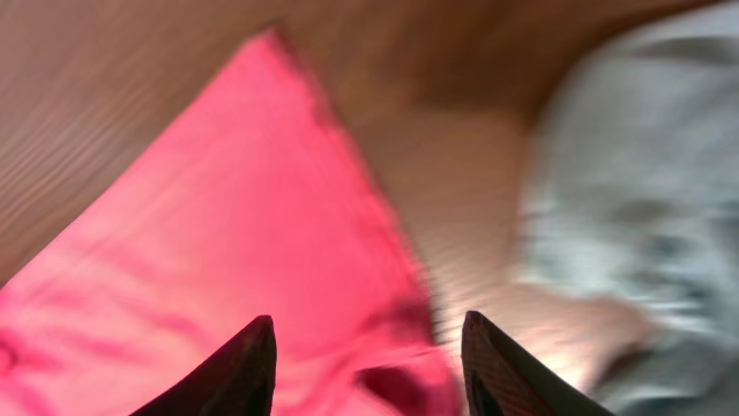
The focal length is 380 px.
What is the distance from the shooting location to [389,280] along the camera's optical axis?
18.8 cm

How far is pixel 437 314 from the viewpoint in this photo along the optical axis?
18.3cm

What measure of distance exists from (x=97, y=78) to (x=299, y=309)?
187mm

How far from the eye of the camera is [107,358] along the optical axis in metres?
0.281

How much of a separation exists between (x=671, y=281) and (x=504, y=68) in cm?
10.5

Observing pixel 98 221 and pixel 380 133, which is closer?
pixel 380 133

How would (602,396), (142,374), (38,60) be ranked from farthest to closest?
(142,374), (38,60), (602,396)

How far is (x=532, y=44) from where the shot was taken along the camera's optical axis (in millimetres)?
146

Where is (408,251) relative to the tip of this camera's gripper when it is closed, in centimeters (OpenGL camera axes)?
(2.1, 1.3, -8.7)

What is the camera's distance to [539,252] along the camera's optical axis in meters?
0.160

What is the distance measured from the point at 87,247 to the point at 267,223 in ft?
0.512

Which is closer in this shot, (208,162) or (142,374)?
(208,162)

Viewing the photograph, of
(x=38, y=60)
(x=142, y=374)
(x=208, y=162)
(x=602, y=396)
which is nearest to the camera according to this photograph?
(x=602, y=396)

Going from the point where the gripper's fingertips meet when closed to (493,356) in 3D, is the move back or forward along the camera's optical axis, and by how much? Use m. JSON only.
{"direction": "back", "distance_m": 0.022}

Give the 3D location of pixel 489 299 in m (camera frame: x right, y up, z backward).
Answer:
(0.057, -0.043, -0.173)

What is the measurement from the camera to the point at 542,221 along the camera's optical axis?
0.157m

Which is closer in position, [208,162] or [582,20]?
[582,20]

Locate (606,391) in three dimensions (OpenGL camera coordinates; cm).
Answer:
(10.4, -8.0, -16.0)

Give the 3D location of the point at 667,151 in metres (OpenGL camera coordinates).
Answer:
(0.112, 0.020, -0.137)

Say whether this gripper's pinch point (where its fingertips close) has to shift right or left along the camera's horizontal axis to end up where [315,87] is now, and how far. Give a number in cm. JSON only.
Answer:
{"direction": "left", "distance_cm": 2.4}

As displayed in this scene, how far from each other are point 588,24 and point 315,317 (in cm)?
18.4

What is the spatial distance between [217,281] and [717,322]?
240mm

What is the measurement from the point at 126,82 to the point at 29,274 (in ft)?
0.631

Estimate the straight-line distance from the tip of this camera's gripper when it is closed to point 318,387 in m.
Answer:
0.144

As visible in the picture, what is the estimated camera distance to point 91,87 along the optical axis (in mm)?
230

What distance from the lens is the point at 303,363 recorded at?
218 millimetres

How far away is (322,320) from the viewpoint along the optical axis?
20.7cm
